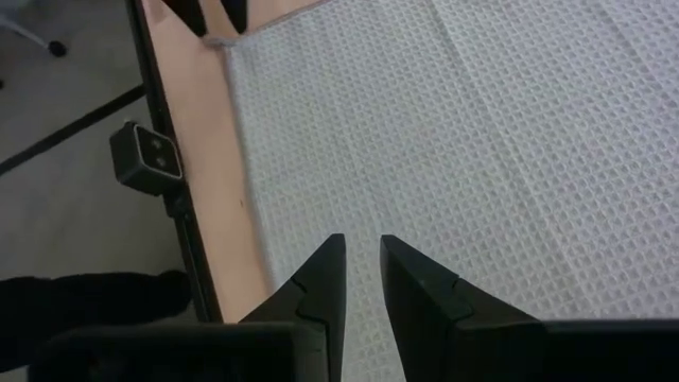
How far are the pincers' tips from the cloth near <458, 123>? That's about 183 millimeters.
